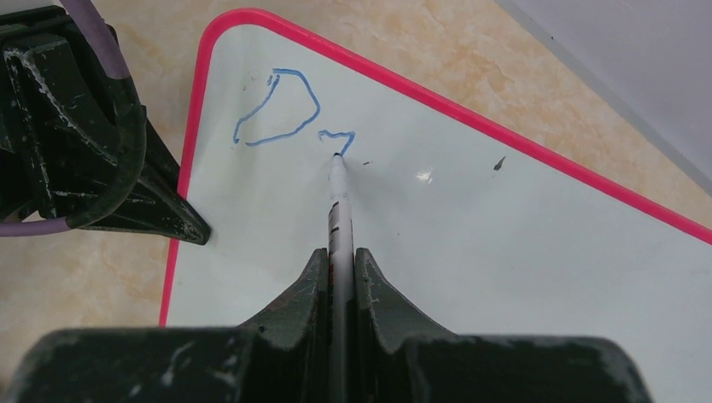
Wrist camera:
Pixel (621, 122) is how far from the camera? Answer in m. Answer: 0.461 m
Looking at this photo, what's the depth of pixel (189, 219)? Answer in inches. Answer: 8.3 in
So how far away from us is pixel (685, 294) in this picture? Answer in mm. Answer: 198 mm
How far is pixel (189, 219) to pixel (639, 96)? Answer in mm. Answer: 531 mm
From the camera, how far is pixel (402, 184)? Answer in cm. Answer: 18.5 cm
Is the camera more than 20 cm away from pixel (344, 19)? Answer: yes
